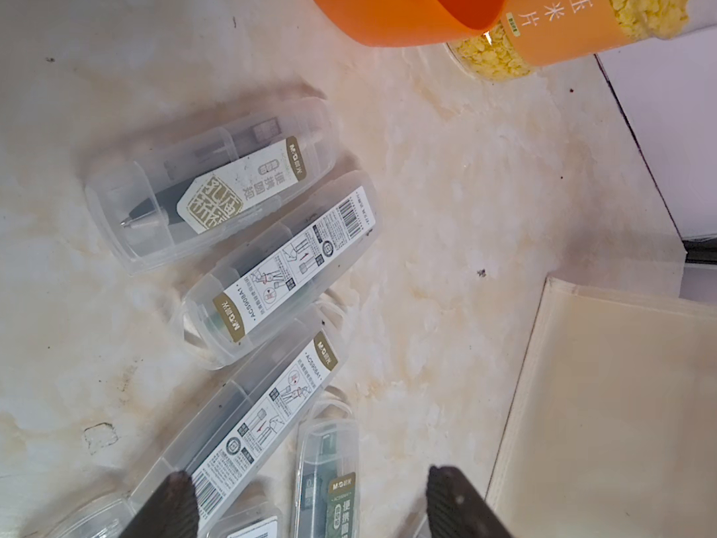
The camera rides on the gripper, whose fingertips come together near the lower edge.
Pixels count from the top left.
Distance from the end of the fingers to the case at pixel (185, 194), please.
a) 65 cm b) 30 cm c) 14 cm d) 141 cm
c
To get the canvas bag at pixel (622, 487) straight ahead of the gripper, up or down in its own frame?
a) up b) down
b
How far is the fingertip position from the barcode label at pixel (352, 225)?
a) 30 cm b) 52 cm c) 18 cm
c
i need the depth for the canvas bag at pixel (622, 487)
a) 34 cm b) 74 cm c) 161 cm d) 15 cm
a
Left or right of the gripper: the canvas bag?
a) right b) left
a
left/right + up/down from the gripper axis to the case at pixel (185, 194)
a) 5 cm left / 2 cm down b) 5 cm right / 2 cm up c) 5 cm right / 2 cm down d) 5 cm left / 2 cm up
d
